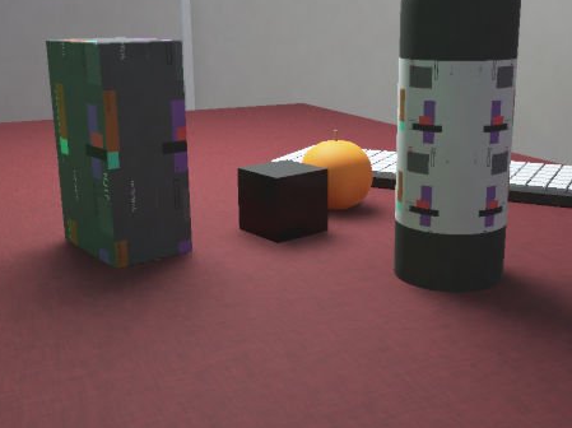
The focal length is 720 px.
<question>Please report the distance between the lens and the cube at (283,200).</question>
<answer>It's about 57.7 centimeters away.</answer>
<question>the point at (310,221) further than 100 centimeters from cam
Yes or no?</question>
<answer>No.</answer>
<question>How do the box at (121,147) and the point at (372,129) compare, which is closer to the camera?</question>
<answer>The box at (121,147) sits closer.</answer>
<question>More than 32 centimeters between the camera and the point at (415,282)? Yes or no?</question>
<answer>Yes.</answer>
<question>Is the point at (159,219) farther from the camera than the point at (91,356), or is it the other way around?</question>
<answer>The point at (159,219), by depth.</answer>
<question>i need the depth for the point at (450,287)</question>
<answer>Its depth is about 47.4 centimeters.</answer>
